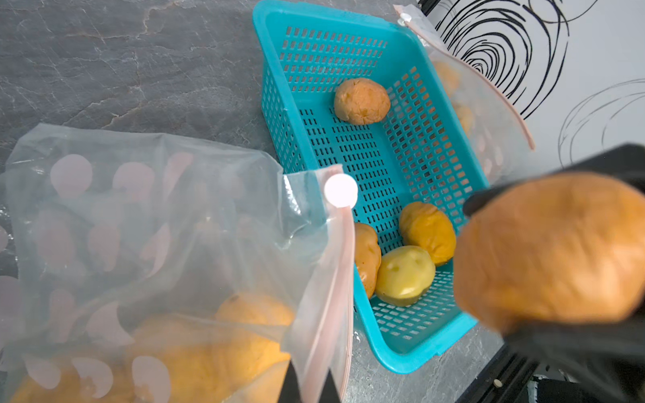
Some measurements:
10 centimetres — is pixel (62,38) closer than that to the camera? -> no
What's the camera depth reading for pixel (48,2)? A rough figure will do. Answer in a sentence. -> From the viewpoint of this photo, pixel (48,2) is 27 centimetres away.
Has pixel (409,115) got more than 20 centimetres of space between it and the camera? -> yes
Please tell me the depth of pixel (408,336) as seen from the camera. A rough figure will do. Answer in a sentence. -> Seen from the camera, pixel (408,336) lies at a depth of 25 centimetres.
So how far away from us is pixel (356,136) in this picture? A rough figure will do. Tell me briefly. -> Judging by eye, pixel (356,136) is 43 centimetres from the camera.
